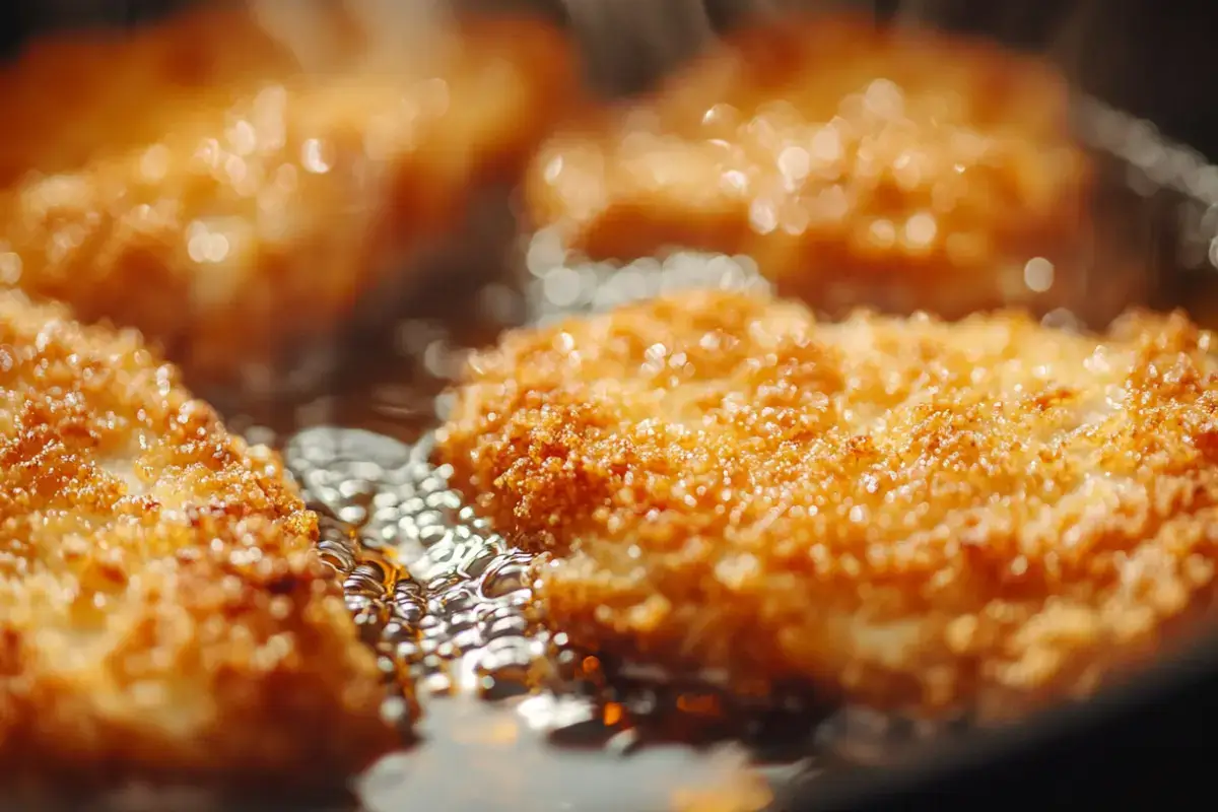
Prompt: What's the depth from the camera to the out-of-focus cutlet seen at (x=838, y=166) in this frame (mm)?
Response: Around 305 millimeters

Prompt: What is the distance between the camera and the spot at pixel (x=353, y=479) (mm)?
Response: Around 262 millimeters

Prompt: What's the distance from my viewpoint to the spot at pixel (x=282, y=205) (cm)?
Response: Around 29.4 centimeters

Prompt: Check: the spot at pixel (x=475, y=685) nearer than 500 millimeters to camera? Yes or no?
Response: Yes

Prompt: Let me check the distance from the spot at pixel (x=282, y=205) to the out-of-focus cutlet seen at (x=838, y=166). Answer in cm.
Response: Around 9.8 centimeters

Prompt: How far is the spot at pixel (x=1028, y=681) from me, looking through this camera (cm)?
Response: Around 21.4 centimeters

